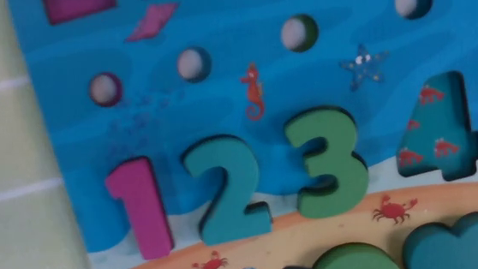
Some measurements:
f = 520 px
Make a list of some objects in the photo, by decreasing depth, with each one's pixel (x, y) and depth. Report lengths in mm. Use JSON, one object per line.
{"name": "teal number two", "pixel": [230, 216], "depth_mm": 190}
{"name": "pink number one", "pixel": [133, 182], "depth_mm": 188}
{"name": "green number three", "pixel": [338, 159], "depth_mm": 183}

